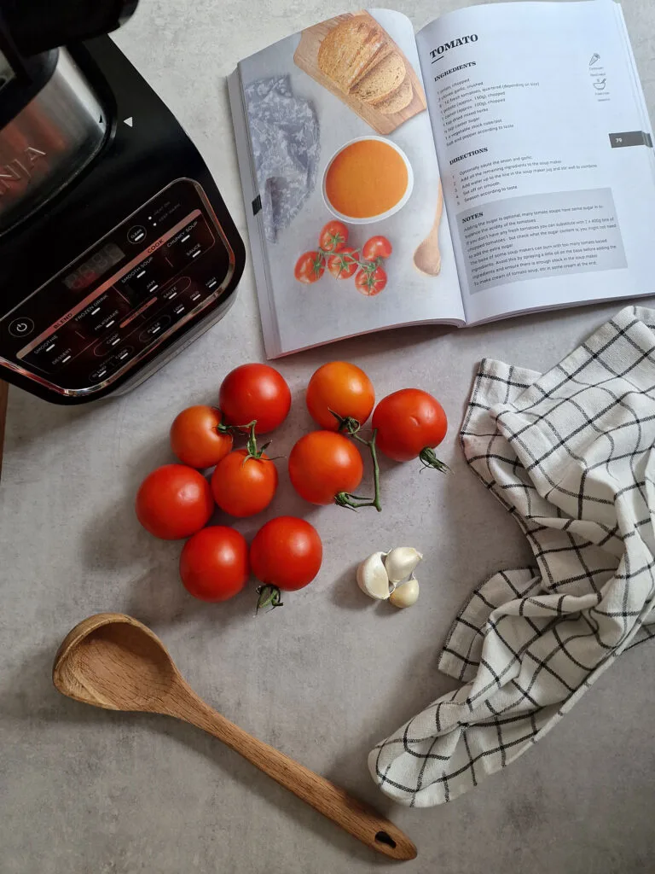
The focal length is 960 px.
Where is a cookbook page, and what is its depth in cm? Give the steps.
Location: (344, 185)
Endpoints: (331, 20), (352, 335)
Size in the image = √((352 - 331)² + (335 - 20)²) = 316 px
True size ≈ 23.8 cm
Distance from the camera = focal length × true size / size in the image = 960 × 23.8 / 316 = 72.3 cm
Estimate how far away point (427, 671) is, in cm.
68.0
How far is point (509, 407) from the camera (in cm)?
70.0
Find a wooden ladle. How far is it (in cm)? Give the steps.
Location: (162, 689)
Endpoints: (68, 633), (414, 853)
Size in the image = √((414 - 68)² + (853 - 633)²) = 410 px
True size ≈ 28.3 cm
Distance from the camera = focal length × true size / size in the image = 960 × 28.3 / 410 = 66.3 cm
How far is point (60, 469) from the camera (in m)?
0.712
